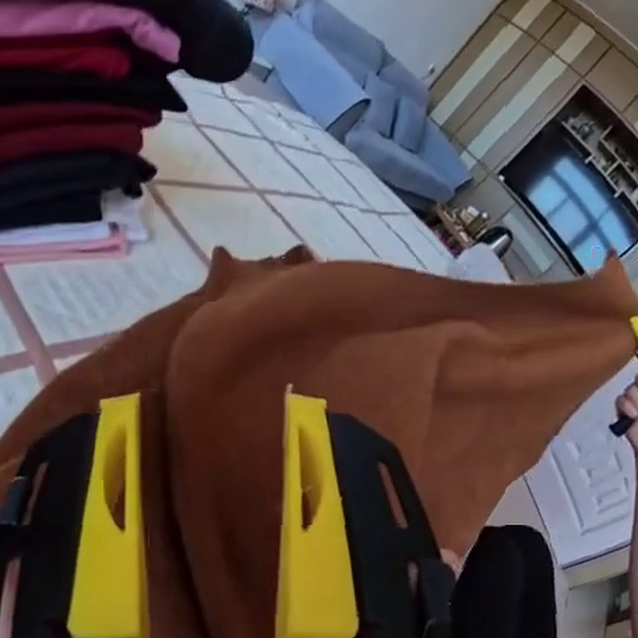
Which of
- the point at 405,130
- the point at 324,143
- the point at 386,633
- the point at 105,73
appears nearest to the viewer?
the point at 386,633

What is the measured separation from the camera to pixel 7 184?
0.661ft

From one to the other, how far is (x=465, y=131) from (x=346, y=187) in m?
3.977

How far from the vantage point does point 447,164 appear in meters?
3.912

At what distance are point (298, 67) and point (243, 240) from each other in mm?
2244

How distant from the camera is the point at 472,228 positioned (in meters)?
2.873

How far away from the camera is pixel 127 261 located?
330 millimetres

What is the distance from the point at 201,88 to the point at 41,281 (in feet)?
2.747

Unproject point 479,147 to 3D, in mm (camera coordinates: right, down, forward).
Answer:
(1805, -1866, 4082)

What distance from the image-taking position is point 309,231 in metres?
0.632

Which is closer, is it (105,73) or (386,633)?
(386,633)

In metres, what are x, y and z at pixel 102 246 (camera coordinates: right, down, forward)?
(-0.183, -0.071, 0.308)

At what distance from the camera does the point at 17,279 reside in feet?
0.801

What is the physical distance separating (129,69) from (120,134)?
0.160 ft

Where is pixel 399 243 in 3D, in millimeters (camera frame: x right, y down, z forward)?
(185, -170, 903)

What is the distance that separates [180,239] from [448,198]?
4.016 metres

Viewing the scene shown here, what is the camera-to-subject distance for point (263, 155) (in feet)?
2.490

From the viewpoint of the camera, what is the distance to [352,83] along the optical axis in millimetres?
2061

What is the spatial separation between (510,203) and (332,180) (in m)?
3.791

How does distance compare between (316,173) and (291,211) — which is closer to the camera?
(291,211)

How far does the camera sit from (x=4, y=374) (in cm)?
19.0

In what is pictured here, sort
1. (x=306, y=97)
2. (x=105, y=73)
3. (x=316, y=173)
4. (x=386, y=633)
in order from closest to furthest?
(x=386, y=633) → (x=105, y=73) → (x=316, y=173) → (x=306, y=97)

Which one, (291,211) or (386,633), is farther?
(291,211)
